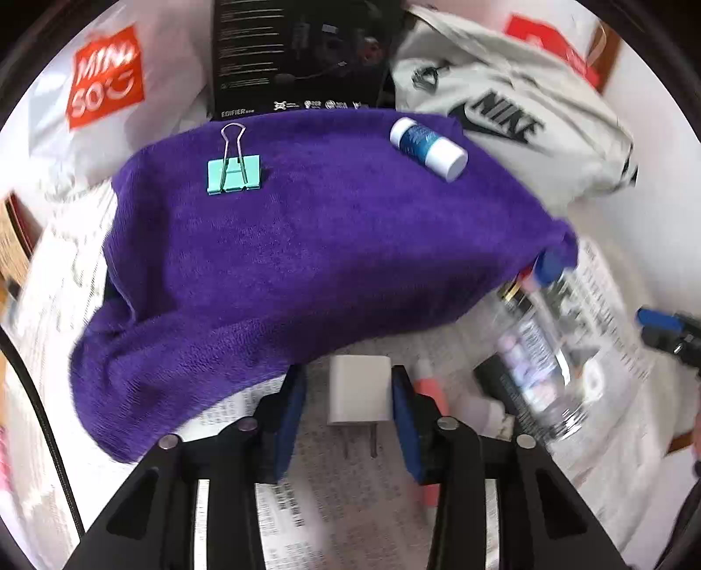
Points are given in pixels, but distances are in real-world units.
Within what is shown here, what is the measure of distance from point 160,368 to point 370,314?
0.089 metres

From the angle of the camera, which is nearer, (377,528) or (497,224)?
(377,528)

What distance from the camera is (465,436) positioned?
0.070 meters

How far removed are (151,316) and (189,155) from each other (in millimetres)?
154

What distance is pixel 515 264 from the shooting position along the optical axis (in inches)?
5.84

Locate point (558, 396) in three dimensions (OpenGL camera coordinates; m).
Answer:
(0.134, -0.058, -0.124)

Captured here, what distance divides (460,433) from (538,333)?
0.284 feet

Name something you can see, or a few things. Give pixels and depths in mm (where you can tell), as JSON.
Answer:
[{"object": "green binder clip", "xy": [235, 174], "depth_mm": 170}, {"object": "grey Nike bag", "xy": [517, 114], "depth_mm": 210}, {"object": "MINISO bag", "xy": [101, 75]}, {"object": "black headset box", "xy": [302, 57]}, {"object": "white plug adapter", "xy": [359, 393], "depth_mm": 104}, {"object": "red-and-white tube", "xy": [427, 386], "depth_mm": 120}]

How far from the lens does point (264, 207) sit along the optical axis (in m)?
0.171

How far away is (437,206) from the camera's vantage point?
7.86 inches

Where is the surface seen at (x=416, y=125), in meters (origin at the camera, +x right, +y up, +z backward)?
(0.069, 0.176, -0.216)

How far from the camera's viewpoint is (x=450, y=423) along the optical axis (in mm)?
77

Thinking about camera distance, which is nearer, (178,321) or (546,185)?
(178,321)

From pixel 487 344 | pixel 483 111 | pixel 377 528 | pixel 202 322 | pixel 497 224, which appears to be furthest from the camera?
pixel 483 111

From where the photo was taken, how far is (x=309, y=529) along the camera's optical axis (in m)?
0.087

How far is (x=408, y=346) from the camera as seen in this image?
141 millimetres

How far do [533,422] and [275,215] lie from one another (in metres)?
0.205

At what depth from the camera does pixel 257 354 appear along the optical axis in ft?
0.327
